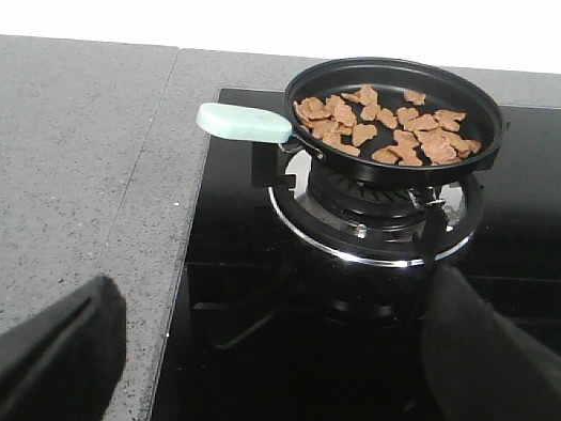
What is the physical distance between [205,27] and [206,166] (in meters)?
0.251

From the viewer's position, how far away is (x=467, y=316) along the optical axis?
0.318 ft

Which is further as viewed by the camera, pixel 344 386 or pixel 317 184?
pixel 317 184

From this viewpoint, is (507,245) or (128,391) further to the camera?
(507,245)

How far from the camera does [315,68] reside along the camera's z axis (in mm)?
436

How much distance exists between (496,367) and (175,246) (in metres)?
0.331

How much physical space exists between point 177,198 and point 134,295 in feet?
0.343

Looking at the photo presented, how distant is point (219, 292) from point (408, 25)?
0.439 m

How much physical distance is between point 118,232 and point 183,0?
0.338m

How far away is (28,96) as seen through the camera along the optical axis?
0.547m

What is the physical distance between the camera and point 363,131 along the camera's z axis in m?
0.397

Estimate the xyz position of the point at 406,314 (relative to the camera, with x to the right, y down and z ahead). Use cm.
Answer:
(8.5, 7.0, 35.5)

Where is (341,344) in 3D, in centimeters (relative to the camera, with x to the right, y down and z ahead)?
(3.9, 8.5, 33.4)

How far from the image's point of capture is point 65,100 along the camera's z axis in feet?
1.785

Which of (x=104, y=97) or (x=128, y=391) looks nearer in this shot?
(x=128, y=391)

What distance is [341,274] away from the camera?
37.9 cm

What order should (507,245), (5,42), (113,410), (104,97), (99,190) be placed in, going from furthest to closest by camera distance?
(5,42)
(104,97)
(99,190)
(507,245)
(113,410)

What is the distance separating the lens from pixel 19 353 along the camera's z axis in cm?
7.7

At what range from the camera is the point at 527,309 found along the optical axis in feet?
1.194

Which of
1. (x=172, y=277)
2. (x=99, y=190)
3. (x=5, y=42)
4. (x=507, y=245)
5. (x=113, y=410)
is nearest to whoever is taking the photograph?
(x=113, y=410)

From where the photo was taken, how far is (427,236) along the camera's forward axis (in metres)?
0.368

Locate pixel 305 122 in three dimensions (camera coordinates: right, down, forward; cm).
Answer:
(1.9, -6.7, 39.6)

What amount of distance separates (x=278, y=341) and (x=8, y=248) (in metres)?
0.211
